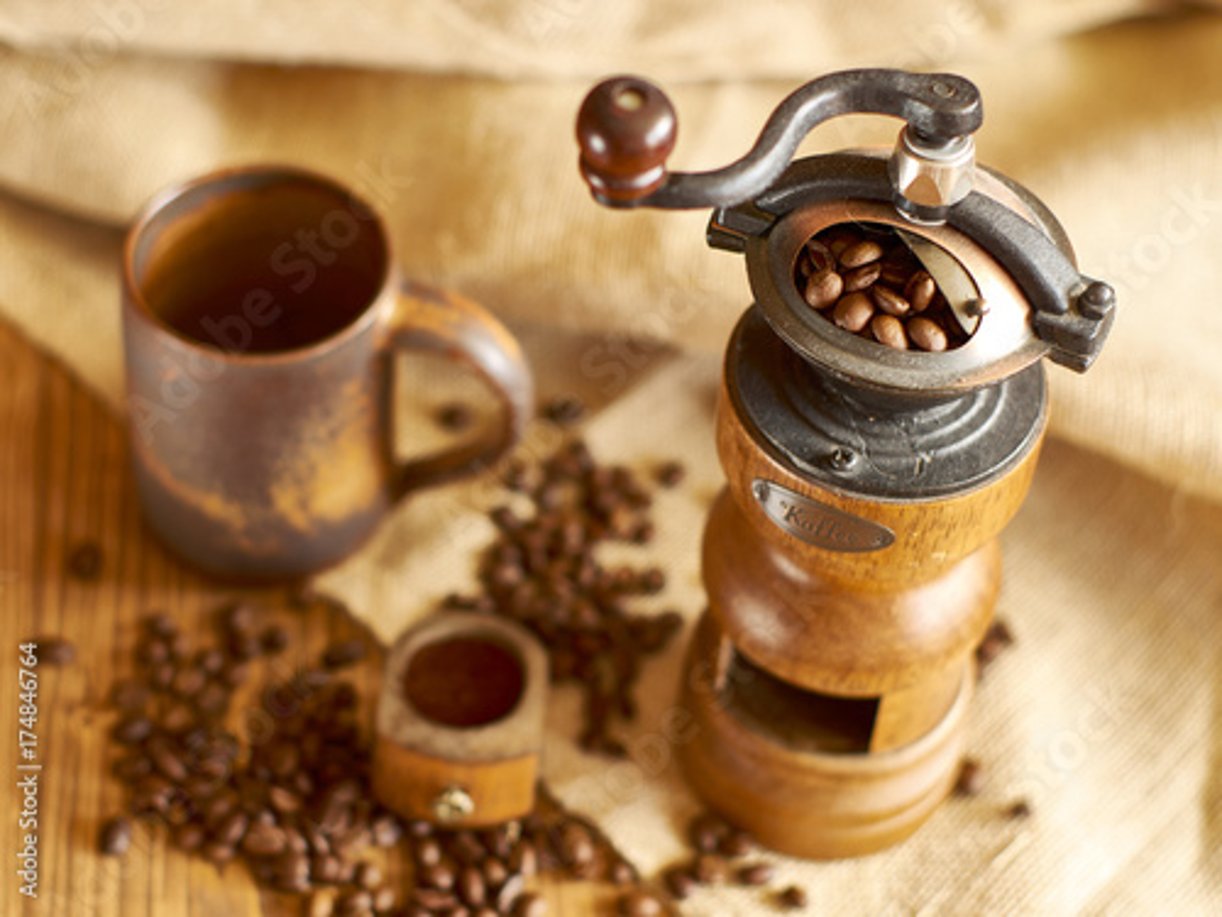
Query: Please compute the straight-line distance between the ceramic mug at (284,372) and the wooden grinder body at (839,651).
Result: 16.2 cm
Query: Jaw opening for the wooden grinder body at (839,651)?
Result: 9.1 cm
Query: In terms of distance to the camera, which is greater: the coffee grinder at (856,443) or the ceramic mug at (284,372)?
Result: the ceramic mug
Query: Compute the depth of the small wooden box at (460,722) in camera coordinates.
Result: 59.4 cm
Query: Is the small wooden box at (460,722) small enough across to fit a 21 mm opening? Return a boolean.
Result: false
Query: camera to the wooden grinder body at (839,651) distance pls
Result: 56.0 cm
